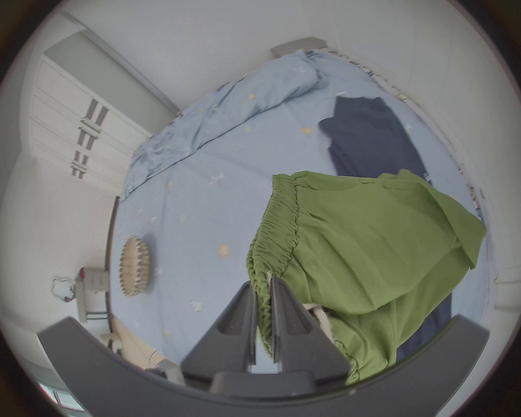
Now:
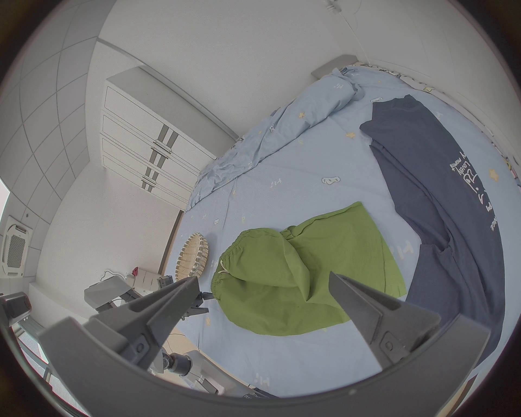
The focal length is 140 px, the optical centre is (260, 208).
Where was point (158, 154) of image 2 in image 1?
[86, 134]
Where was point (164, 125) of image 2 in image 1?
[93, 100]
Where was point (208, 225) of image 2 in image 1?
[145, 223]
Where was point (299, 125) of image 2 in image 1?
[248, 109]
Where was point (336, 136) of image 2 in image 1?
[289, 129]
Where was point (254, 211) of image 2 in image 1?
[193, 212]
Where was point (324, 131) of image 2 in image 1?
[276, 119]
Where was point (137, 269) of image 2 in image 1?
[84, 269]
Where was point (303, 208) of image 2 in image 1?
[248, 215]
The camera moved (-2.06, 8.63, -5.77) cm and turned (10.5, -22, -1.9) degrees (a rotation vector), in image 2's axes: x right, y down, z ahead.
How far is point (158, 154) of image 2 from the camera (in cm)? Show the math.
Match in image 1: (86, 134)
Lens distortion: too large to triangulate
Depth by eye: about 137.4 cm
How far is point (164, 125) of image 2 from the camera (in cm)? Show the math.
Match in image 1: (93, 100)
Lens distortion: too large to triangulate
Depth by eye: about 108.6 cm
